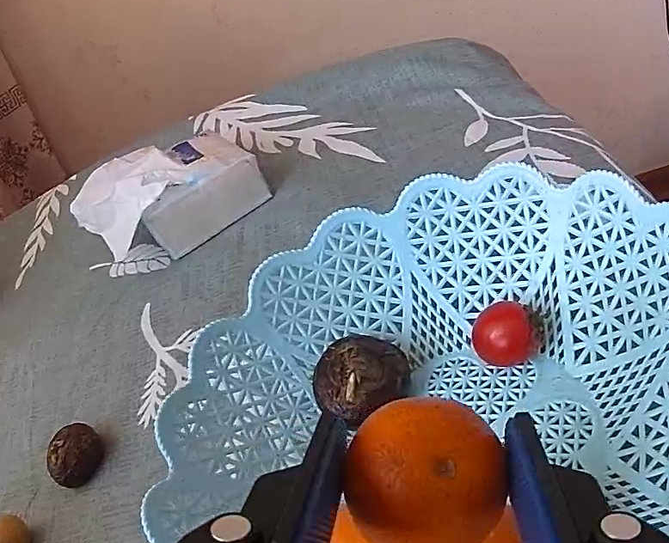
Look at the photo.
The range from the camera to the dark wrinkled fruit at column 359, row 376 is 204 millimetres.
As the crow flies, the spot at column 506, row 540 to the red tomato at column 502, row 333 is 88 millimetres.
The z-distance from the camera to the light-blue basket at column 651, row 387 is 157 millimetres.
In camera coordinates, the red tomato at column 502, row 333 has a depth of 196 millimetres.
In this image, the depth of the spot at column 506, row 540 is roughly 125 millimetres.
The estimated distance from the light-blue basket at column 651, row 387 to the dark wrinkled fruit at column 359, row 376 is 110 millimetres.
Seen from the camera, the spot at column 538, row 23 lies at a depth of 1048 millimetres.
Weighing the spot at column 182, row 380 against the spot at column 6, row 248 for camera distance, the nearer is the spot at column 182, row 380.
